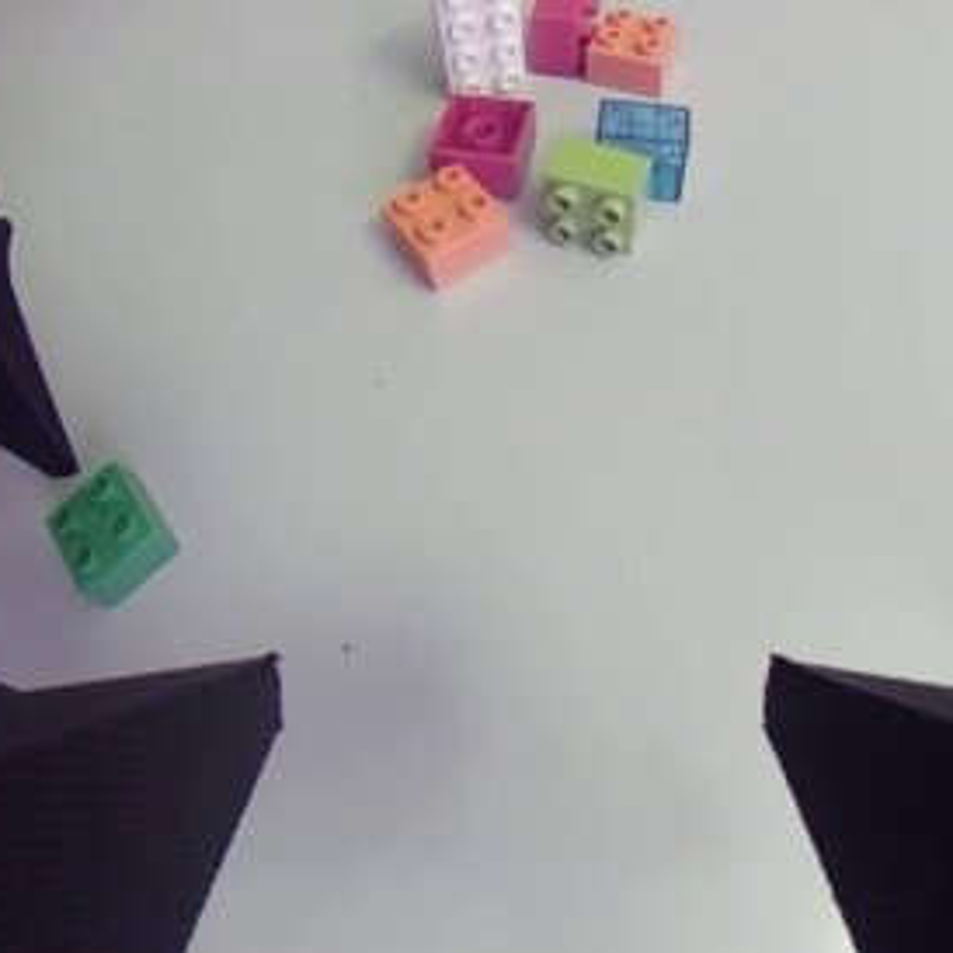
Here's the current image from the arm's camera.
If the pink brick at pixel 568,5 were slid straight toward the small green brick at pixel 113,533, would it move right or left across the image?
left
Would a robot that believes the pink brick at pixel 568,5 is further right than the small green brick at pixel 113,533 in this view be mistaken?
no
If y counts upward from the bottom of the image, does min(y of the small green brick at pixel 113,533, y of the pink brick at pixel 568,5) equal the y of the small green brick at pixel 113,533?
yes
